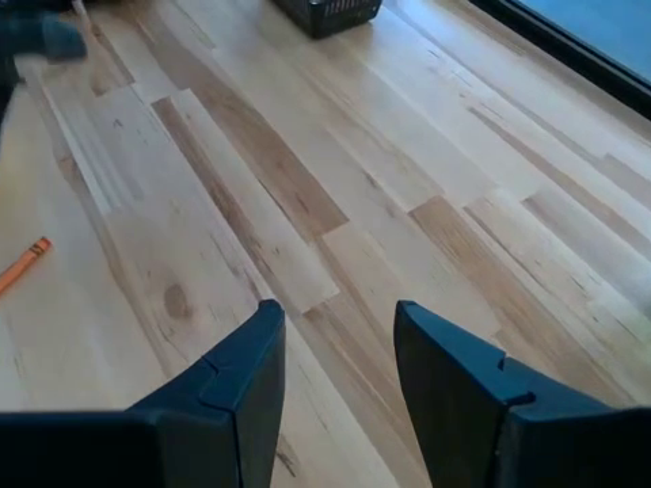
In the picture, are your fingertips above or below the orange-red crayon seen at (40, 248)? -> below
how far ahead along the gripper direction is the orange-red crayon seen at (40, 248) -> approximately 232 millimeters
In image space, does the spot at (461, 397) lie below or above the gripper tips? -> below
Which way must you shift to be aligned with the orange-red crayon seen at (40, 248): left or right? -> left
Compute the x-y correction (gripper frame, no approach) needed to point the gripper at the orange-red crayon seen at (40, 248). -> 225 millimeters to the left; 71 millimeters down
